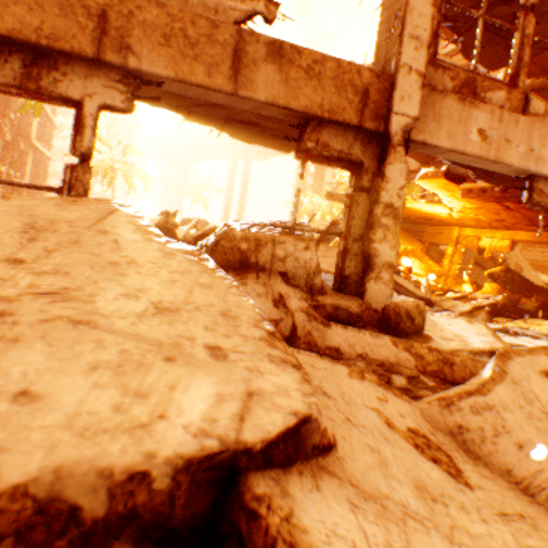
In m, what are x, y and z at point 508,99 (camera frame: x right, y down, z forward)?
(3.07, -2.30, 5.85)

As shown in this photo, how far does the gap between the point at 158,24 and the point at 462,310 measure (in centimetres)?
893

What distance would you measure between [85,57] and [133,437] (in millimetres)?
3633

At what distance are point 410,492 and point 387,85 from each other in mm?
4215

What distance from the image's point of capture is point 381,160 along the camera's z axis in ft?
17.5

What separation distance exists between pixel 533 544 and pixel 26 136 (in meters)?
37.2

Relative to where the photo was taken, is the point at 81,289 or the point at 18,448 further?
the point at 81,289

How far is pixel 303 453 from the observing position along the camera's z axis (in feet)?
7.38

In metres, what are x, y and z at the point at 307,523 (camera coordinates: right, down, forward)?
(0.14, 0.94, 1.91)

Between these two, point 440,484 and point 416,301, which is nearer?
point 440,484

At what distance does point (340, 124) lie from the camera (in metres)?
5.05

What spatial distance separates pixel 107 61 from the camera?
13.9ft

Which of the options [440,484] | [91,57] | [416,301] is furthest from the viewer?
[416,301]

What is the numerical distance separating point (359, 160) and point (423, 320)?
7.01 feet

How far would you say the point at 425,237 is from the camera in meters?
20.3

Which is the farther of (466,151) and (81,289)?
(466,151)

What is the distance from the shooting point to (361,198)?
17.5ft

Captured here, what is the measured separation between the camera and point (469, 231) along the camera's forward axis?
57.8 ft

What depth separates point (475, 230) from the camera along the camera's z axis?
17351 millimetres

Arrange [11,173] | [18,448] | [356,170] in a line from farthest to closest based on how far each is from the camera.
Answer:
[11,173] > [356,170] > [18,448]

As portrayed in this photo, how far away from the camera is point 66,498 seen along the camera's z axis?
1.66 metres

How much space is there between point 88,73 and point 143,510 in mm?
3837

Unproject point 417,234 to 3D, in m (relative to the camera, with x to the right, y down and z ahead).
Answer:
(6.48, -1.84, 20.82)
